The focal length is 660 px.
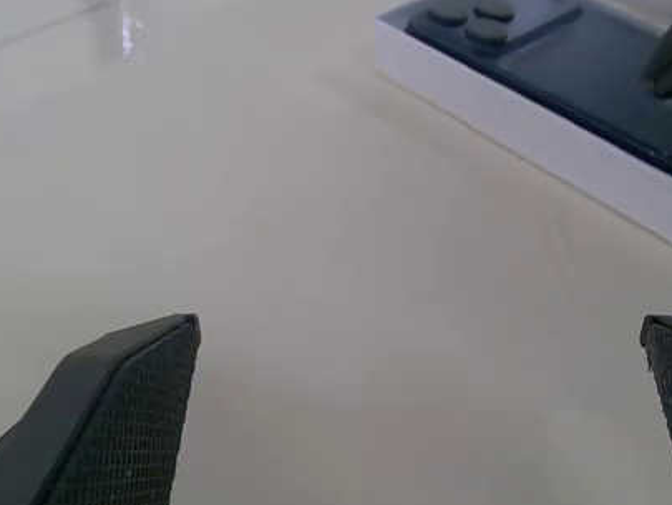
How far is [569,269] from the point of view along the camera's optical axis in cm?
19.9

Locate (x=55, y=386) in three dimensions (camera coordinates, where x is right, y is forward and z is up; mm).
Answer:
(-31, 72, -15)

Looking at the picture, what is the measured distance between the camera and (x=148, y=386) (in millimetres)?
81

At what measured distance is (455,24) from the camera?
25.3cm

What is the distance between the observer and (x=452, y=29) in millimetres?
253

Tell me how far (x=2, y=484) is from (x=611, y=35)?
0.263 m

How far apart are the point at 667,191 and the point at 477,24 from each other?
3.81 inches

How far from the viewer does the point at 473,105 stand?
0.239m

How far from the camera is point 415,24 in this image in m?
0.254

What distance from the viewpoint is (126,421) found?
0.073m

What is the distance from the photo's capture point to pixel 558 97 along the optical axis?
0.223 meters

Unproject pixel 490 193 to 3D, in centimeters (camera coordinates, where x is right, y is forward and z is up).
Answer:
(5.3, 22.2, 2.0)

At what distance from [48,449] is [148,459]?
0.019m

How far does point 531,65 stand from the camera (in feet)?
0.776

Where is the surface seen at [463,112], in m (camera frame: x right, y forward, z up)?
(0.047, 0.243, 0.052)

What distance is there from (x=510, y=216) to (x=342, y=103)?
0.083 meters
